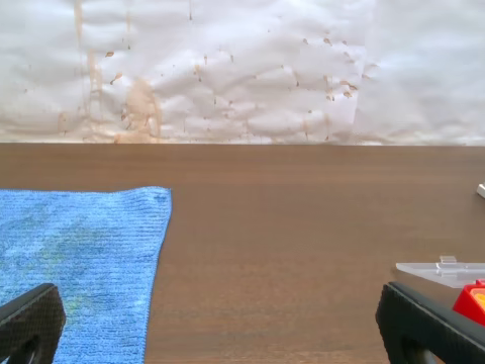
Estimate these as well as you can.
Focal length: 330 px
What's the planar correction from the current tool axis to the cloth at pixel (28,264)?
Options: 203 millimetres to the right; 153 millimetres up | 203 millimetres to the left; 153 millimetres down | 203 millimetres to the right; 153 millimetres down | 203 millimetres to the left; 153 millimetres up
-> 203 millimetres to the left; 153 millimetres down
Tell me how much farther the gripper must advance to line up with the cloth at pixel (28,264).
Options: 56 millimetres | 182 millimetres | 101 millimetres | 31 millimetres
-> 182 millimetres
